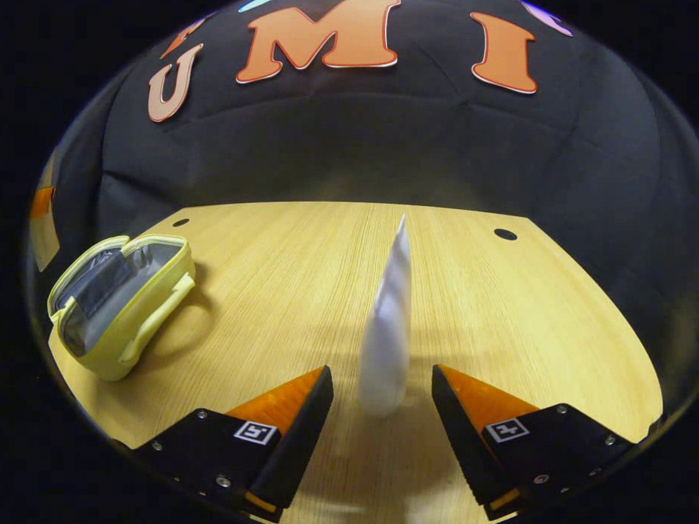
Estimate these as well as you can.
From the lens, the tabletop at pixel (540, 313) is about 23.8 cm away.
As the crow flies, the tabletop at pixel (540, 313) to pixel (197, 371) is 42.1 cm.
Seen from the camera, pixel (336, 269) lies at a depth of 35.2 cm.
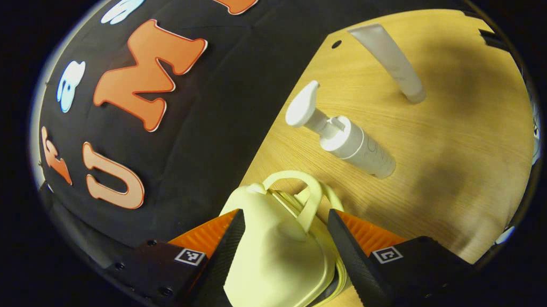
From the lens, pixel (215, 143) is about 61.3 cm away.
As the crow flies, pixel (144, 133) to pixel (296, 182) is 53.1 cm.
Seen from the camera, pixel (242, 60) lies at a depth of 53.3 cm.
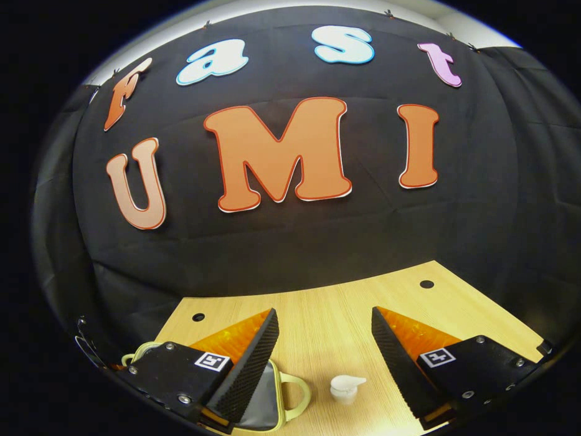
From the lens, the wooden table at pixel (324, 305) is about 58.2 cm away.
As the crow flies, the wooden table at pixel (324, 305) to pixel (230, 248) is 35.8 cm.
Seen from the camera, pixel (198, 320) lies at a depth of 56.3 cm.
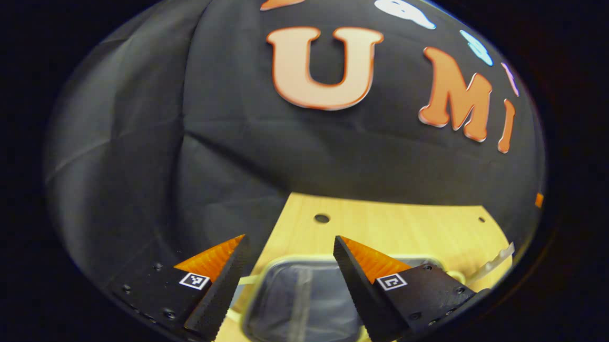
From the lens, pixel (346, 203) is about 67.5 cm away.
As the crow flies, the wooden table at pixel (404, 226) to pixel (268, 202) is 57.1 cm.
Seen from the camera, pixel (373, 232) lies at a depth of 50.2 cm.
